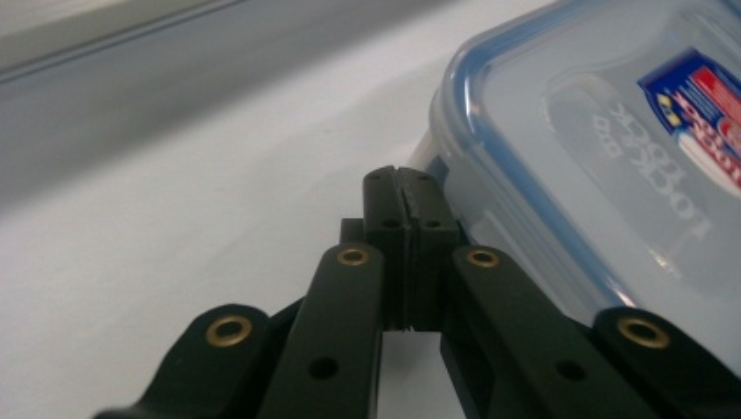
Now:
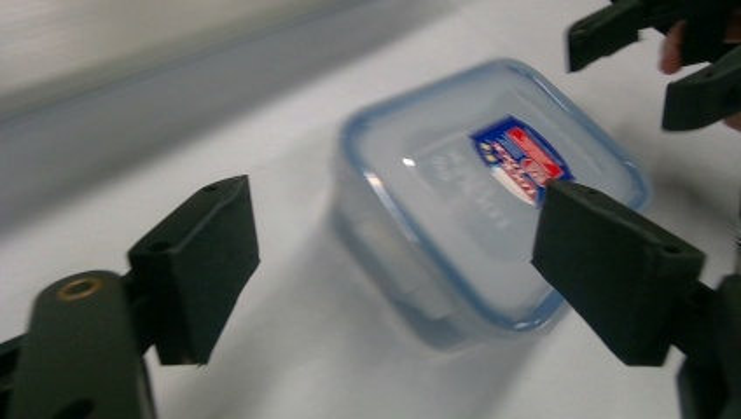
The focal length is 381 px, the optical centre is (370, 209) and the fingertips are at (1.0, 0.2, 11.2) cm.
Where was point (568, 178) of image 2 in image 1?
out of view
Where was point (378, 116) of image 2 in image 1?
[505, 48]
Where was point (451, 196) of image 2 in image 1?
[622, 182]
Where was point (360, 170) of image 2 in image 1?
[480, 132]
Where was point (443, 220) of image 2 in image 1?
[611, 220]
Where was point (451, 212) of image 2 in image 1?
[623, 207]
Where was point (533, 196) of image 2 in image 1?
[738, 183]
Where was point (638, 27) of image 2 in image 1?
out of view
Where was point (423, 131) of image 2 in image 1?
[571, 73]
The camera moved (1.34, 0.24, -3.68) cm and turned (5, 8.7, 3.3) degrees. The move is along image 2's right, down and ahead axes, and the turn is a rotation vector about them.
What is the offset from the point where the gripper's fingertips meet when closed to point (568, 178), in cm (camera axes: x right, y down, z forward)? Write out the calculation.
In image 1: out of view, so can't triangulate
Depth ≈ 14.5 cm
Right of the camera = (x - centre x) × depth / focal length = (568 - 370) × 14.5 / 381 = 7.5 cm
Down from the camera = (y - centre y) × depth / focal length = (178 - 209) × 14.5 / 381 = -1.2 cm
From the fingertips = (right, down, depth) - fingertips = (7.5, -1.2, 14.5) - (1.0, 0.2, 11.2) = (6.5, -1.4, 3.3) cm
Would the fingertips close on that exact spot? no
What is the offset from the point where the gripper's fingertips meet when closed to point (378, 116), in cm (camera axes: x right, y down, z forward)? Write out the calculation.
In image 1: (505, 48)
Lens distortion: small
With the camera's turn undone = (505, 48) rotated by (-5, -8.7, -3.3) degrees = (432, 86)
Disparity in x = 432 - 378 = 54 px
Pixels from centre = 432 - 370 = 62 px
Depth = (focal length × move right - pixels from centre × move ahead) / disparity = (381 × 1.34 - 62 × (-3.68)) / 54 = (510.54 - (-228.16)) / 54 = 738.7 / 54 = 13.7 cm
Right of the camera = (x - centre x) × depth / focal length = (378 - 370) × 13.7 / 381 = 0.3 cm
Down from the camera = (y - centre y) × depth / focal length = (116 - 209) × 13.7 / 381 = -3.3 cm
From the fingertips = (right, down, depth) - fingertips = (0.3, -3.3, 13.7) - (1.0, 0.2, 11.2) = (-0.7, -3.5, 2.5) cm
Would the fingertips close on that exact spot? no
